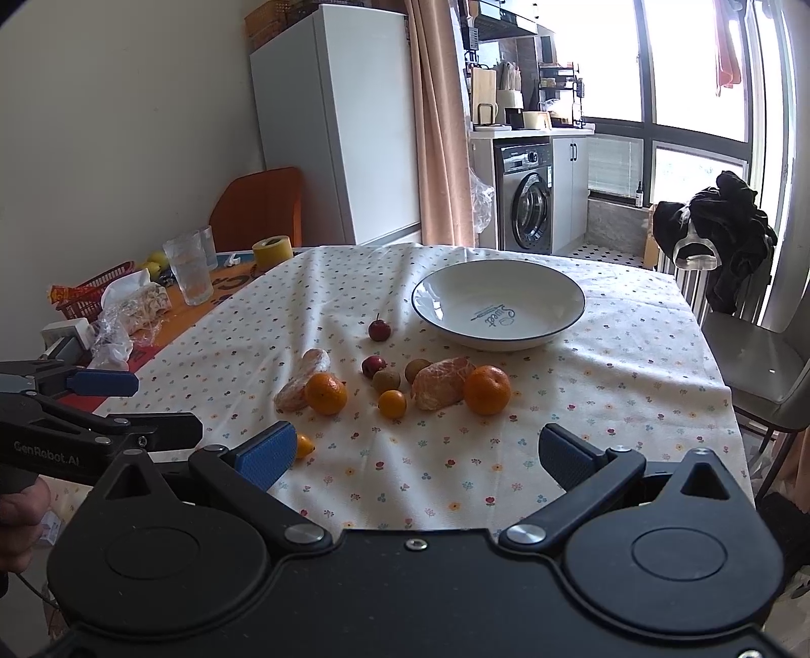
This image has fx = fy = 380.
**Question:** Viewed upside down, would the yellow tape roll look lower in the photo than the small orange fruit near (x=487, y=389)?
**Answer:** yes

**Question:** With x increasing toward the image's left edge, which of the small orange fruit near (x=487, y=389) or the yellow tape roll has the smaller x?
**Answer:** the small orange fruit

**Question:** After a horizontal mirror of the image, is the yellow tape roll found to the left or right of the small orange fruit near (x=487, y=389)?
**Answer:** right

